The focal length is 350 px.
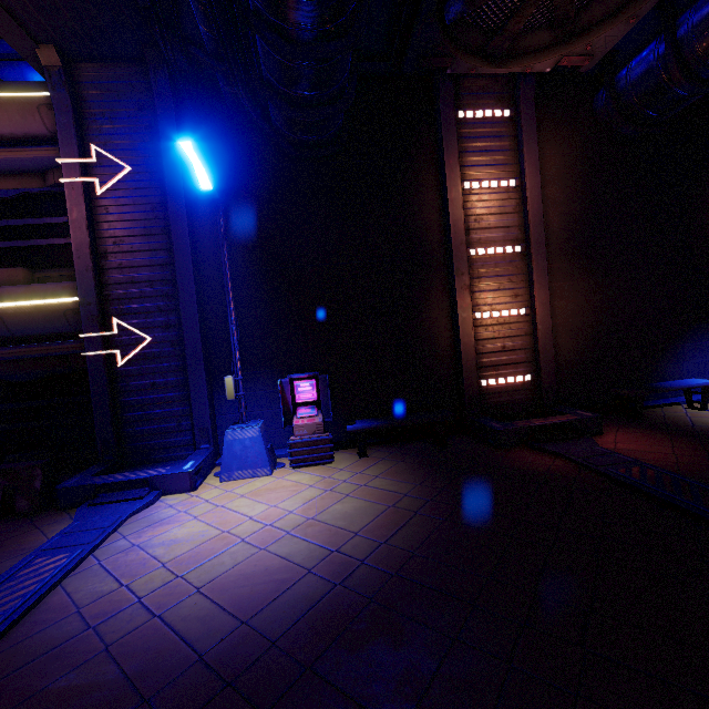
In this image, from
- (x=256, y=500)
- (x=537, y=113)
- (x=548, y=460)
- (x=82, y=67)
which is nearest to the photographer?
(x=256, y=500)

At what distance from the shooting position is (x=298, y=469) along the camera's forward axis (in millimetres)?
7578

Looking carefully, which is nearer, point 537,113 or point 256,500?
point 256,500

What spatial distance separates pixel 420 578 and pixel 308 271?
7.00 metres

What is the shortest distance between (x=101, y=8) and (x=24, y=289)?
5994 mm

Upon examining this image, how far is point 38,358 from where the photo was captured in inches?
362

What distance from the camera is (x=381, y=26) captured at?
25.1 ft

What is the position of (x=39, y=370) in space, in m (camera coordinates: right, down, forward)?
(-8.20, 0.42, 9.22)

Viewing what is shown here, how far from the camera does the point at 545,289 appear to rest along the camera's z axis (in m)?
9.16

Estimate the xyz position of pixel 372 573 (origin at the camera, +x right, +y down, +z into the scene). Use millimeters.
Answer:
(205, 2453, 3975)

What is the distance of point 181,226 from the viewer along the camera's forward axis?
8102 millimetres

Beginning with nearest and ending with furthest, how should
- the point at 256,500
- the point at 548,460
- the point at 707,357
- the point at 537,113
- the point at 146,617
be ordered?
the point at 146,617 < the point at 256,500 < the point at 548,460 < the point at 537,113 < the point at 707,357

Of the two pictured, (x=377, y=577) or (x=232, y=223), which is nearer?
(x=377, y=577)

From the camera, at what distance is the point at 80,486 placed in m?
6.64

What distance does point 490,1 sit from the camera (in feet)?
22.1

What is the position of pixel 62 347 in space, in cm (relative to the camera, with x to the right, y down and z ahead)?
(-704, -17, 855)

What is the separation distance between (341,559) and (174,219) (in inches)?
307

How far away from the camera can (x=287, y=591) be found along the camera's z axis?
382 centimetres

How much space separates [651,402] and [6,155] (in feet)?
57.6

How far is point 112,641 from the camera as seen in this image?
3.36m

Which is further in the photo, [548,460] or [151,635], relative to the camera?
[548,460]

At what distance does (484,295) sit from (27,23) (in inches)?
437

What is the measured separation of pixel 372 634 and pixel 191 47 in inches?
380
